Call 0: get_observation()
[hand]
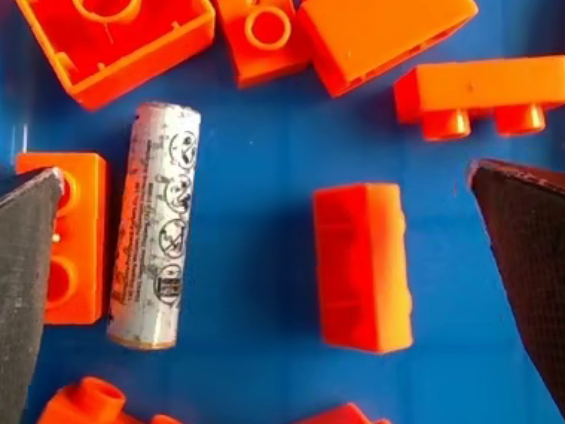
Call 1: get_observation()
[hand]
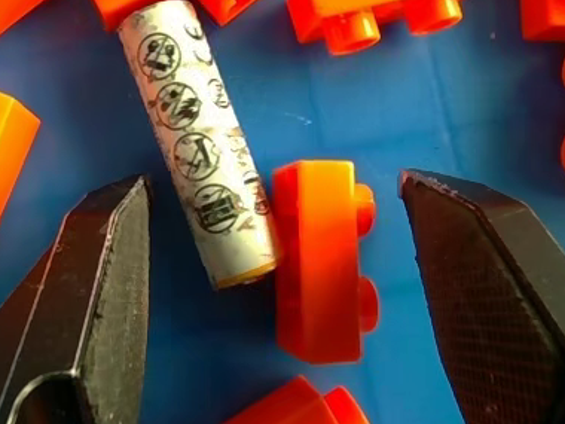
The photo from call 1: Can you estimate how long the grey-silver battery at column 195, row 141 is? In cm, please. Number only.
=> 4.7
